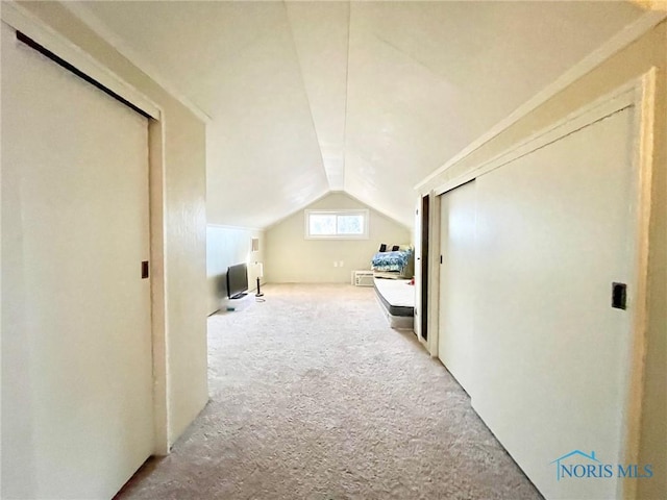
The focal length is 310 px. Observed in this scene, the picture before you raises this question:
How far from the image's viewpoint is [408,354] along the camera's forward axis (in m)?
3.00

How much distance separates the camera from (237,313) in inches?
187

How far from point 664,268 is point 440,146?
1603 mm

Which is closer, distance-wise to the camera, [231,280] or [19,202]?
[19,202]

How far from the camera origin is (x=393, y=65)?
1.57 m

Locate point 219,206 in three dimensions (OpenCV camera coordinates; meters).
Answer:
(-1.49, -0.56, 3.99)

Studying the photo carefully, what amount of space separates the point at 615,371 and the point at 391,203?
4758 mm

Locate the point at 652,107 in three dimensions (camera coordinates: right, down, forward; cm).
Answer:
(87, -39, 83)

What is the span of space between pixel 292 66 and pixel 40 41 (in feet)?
3.96

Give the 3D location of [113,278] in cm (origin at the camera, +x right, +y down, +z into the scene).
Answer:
(-93, 12, 130)

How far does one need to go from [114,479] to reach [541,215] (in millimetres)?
2143

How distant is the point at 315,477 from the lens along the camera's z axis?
1.44 meters

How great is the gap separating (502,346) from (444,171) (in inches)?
58.5

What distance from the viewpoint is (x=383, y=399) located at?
215cm

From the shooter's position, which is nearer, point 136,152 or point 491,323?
point 136,152

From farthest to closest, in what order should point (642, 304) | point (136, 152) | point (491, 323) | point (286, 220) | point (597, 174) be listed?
point (286, 220), point (491, 323), point (136, 152), point (597, 174), point (642, 304)

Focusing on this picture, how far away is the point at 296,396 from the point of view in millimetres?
2193

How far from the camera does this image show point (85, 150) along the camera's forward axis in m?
1.15

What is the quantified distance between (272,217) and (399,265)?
2932 mm

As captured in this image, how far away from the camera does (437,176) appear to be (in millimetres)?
2752

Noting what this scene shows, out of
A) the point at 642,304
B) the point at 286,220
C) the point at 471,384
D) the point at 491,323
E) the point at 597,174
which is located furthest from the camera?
the point at 286,220

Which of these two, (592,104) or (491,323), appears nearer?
(592,104)

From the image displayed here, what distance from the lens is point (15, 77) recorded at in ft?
2.88
